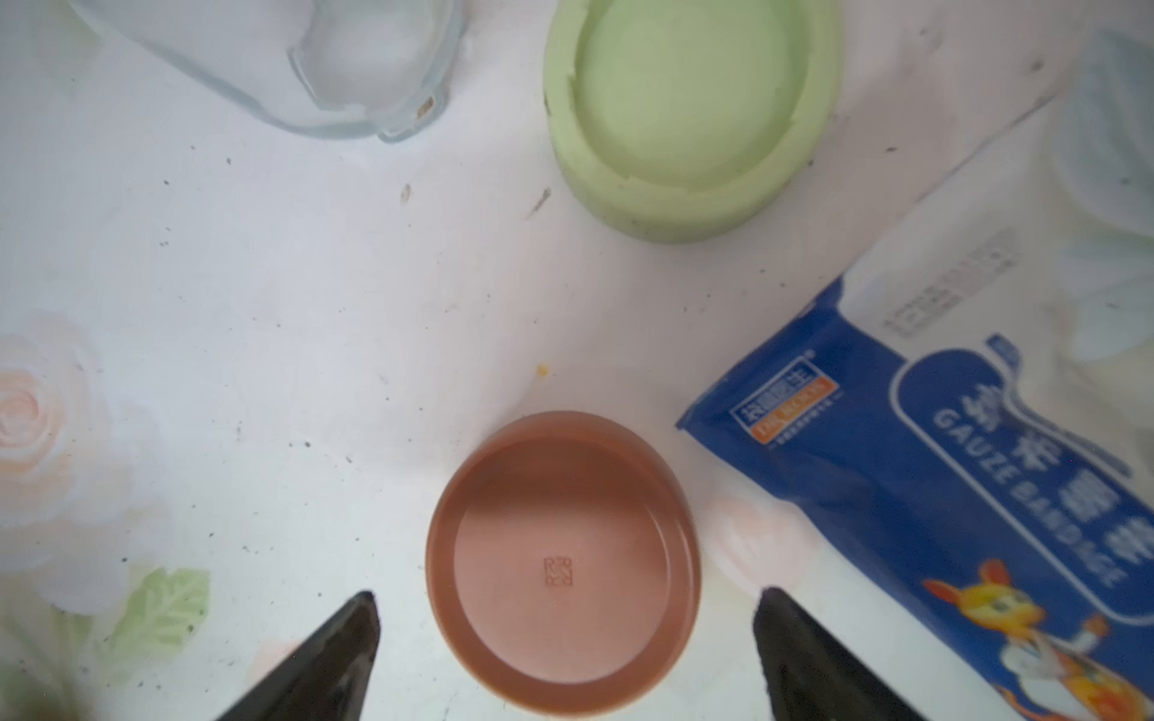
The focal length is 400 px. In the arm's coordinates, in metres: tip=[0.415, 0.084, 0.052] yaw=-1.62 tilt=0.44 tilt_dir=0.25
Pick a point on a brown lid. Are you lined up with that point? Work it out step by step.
Brown lid: pixel (562, 550)
Where the gripper would land: (579, 558)
Error right in the picture ≈ -0.005 m
Error up in the picture ≈ 0.003 m
Picture right, in the arm's axes = (cos(yaw), sin(yaw)) = (cos(-1.62), sin(-1.62)) = (-0.049, -0.999)
Picture up, in the arm's axes = (-sin(yaw), cos(yaw)) = (0.999, -0.049)
Move = error right × picture right + error up × picture up = -0.005 × (-0.049, -0.999) + 0.003 × (0.999, -0.049) = (0.003, 0.005) m
New position = tip + move = (0.415, 0.084) + (0.003, 0.005) = (0.418, 0.089) m
Length of the move = √(0.003² + 0.005²) = 0.006 m
Lined up (within 0.02 m)? 0.006 < 0.02, so yes
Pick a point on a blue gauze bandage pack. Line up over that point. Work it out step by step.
Blue gauze bandage pack: pixel (936, 468)
Where the gripper would land: (579, 558)
Error right in the picture ≈ 0.084 m
Error up in the picture ≈ 0.032 m
Picture right, in the arm's axes = (cos(yaw), sin(yaw)) = (cos(-1.62), sin(-1.62)) = (-0.049, -0.999)
Picture up, in the arm's axes = (-sin(yaw), cos(yaw)) = (0.999, -0.049)
Move = error right × picture right + error up × picture up = 0.084 × (-0.049, -0.999) + 0.032 × (0.999, -0.049) = (0.028, -0.085) m
New position = tip + move = (0.415, 0.084) + (0.028, -0.085) = (0.443, -0.001) m
Length of the move = √(0.028² + (-0.085)²) = 0.089 m
Lined up before moving (within 0.02 m)? 0.089 ≥ 0.02, so no
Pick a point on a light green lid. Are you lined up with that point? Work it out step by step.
Light green lid: pixel (694, 113)
Where the gripper would land: (579, 558)
Error right in the picture ≈ 0.032 m
Error up in the picture ≈ 0.125 m
Picture right, in the arm's axes = (cos(yaw), sin(yaw)) = (cos(-1.62), sin(-1.62)) = (-0.049, -0.999)
Picture up, in the arm's axes = (-sin(yaw), cos(yaw)) = (0.999, -0.049)
Move = error right × picture right + error up × picture up = 0.032 × (-0.049, -0.999) + 0.125 × (0.999, -0.049) = (0.123, -0.038) m
New position = tip + move = (0.415, 0.084) + (0.123, -0.038) = (0.538, 0.046) m
Length of the move = √(0.123² + (-0.038)²) = 0.129 m
Lined up (within 0.02 m)? 0.129 ≥ 0.02, so no
